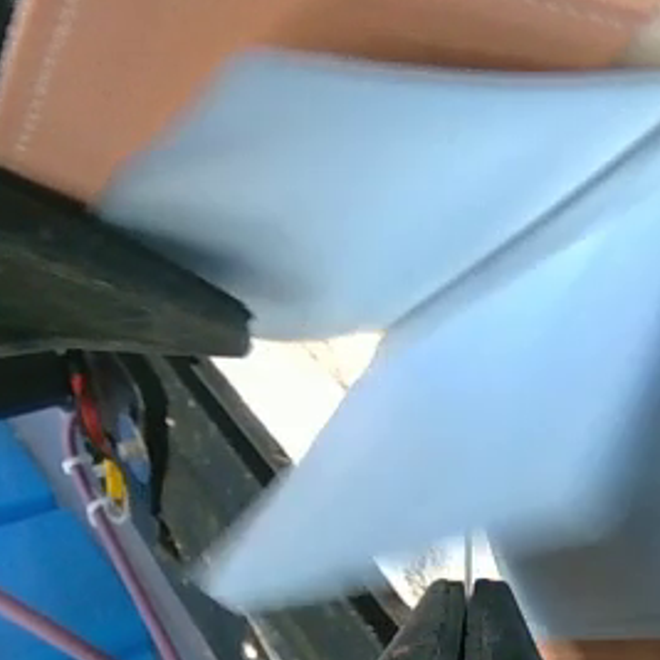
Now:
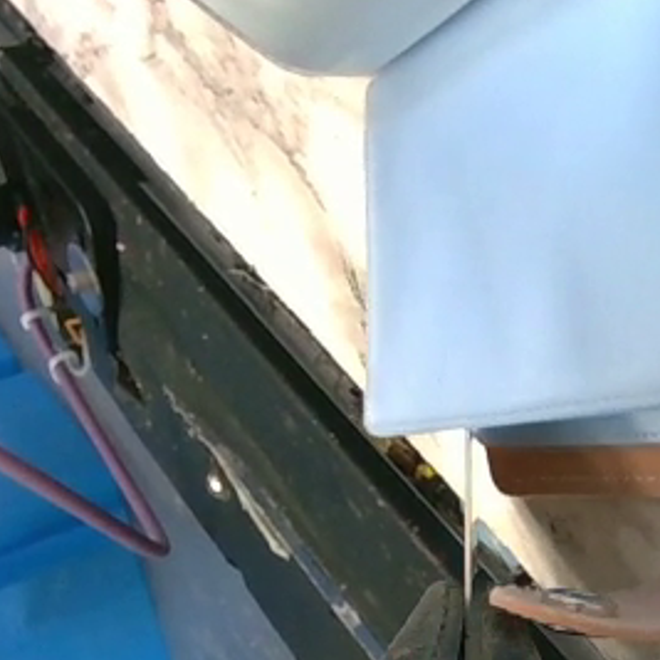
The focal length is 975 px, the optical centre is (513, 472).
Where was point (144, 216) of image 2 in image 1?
[196, 400]
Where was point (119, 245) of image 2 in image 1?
[169, 421]
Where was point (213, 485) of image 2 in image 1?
[248, 652]
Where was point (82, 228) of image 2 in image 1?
[135, 402]
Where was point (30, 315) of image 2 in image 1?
[72, 461]
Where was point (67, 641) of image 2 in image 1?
out of view
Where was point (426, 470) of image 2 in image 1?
out of view
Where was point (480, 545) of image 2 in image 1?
out of view
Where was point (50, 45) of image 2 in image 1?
hidden
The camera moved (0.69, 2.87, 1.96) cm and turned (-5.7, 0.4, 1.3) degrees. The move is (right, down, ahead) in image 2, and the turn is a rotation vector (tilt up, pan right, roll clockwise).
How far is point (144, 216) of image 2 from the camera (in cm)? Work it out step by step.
In image 1: (196, 400)
Lens distortion: small
With the camera's turn undone = (196, 400) rotated by (5.7, -0.4, -1.3) degrees = (182, 309)
Shift in y = 309 - 216 = 93 px
Pixels from centre = 309 - 472 = -163 px
Depth = (focal length × move down - pixels from centre × move ahead) / shift = (975 × 2.87 - (-163) × 1.96) / 93 = (2798.25 - (-319.48)) / 93 = 3117.73 / 93 = 33.5 cm
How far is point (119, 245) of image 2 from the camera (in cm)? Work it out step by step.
In image 1: (169, 421)
Lens distortion: small
With the camera's turn undone = (169, 421) rotated by (5.7, -0.4, -1.3) degrees = (156, 331)
Shift in y = 331 - 245 = 86 px
Pixels from centre = 331 - 472 = -141 px
Depth = (focal length × move down - pixels from centre × move ahead) / shift = (975 × 2.87 - (-141) × 1.96) / 86 = (2798.25 - (-276.36)) / 86 = 3074.61 / 86 = 35.8 cm
